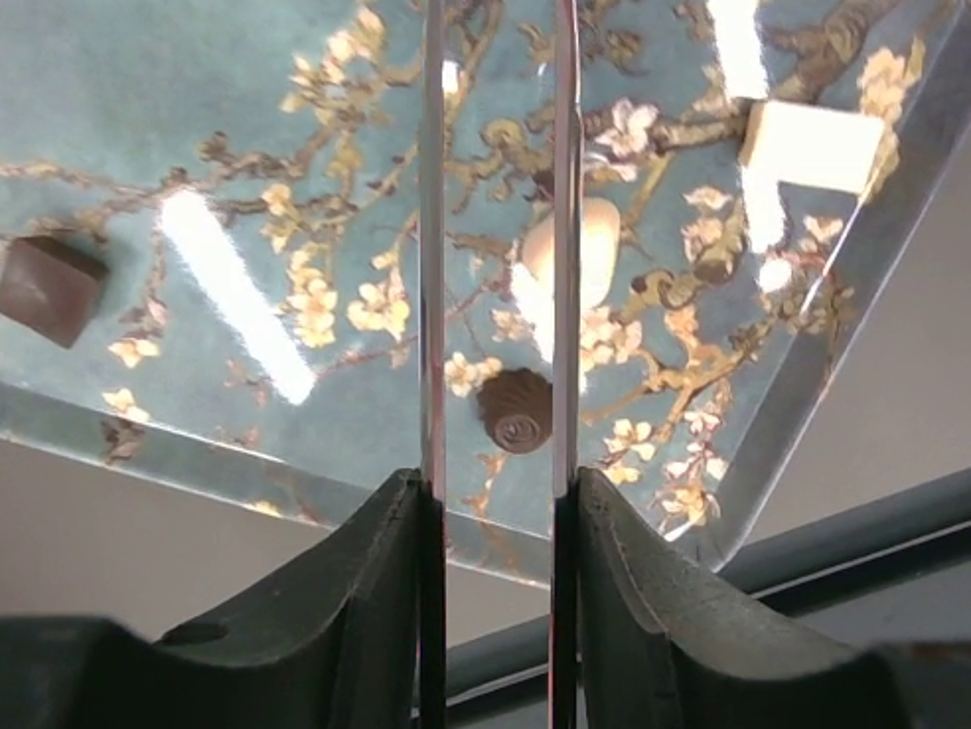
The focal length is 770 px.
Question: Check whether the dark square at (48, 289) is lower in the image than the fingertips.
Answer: no

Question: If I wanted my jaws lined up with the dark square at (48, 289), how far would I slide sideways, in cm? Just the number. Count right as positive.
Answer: -13.9

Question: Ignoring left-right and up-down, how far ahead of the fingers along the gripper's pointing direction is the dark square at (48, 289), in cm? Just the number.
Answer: 9.2

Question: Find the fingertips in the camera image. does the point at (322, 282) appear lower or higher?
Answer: higher

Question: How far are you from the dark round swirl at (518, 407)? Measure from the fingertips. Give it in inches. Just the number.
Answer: 4.4

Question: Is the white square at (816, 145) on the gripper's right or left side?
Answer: right

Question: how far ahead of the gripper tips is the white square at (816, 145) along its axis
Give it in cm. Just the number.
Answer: 11.5

